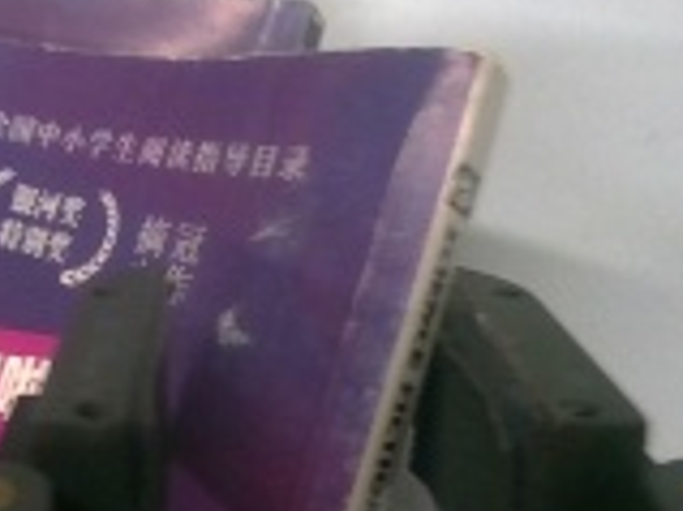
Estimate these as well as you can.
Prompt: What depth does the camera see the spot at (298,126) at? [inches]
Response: 4.1

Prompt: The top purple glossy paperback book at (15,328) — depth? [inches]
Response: 5.1

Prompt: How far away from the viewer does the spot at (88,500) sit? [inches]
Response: 2.8

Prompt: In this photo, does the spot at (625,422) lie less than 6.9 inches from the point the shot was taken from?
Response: yes

